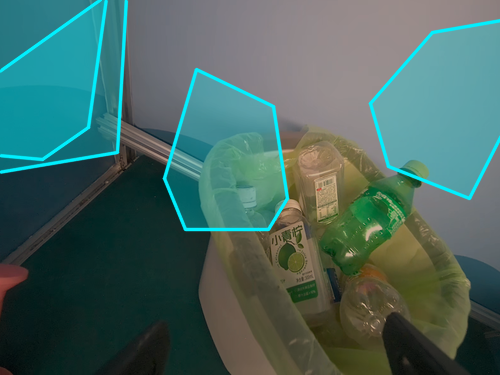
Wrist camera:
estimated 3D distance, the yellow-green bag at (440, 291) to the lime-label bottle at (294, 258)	16.4 cm
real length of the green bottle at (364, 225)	15.9 cm
